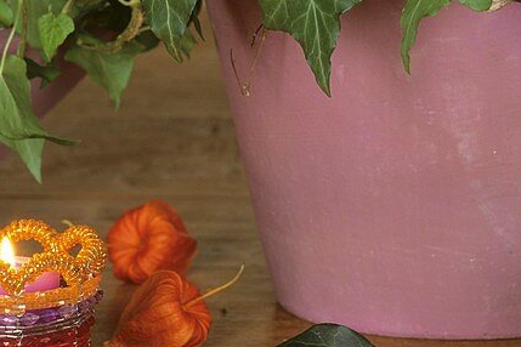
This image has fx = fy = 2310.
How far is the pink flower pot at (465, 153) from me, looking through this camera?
about 98.4 cm
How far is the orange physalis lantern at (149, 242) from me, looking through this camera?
about 106.1 cm
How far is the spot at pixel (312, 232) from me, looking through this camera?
about 102.0 cm
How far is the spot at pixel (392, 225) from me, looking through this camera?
about 100.1 cm
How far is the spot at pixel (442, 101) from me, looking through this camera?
about 97.9 cm
